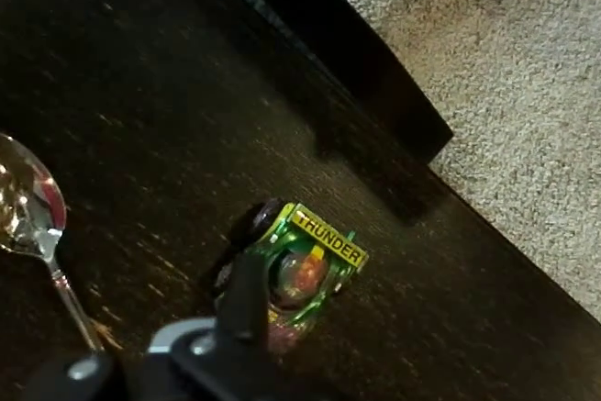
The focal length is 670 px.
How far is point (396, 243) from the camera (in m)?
0.431
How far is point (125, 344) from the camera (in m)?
0.376
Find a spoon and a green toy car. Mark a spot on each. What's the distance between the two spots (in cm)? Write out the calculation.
Spoon: at (11, 187), depth ≈ 34.6 cm
Green toy car: at (313, 256), depth ≈ 36.9 cm
Gap across the image ≈ 15.9 cm
Depth gap = 36.9 - 34.6 = 2.3 cm
Straight-line distance = √(gap across the image² + depth gap²) = √(15.9² + 2.3²) = 16.1 cm
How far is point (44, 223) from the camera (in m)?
0.353
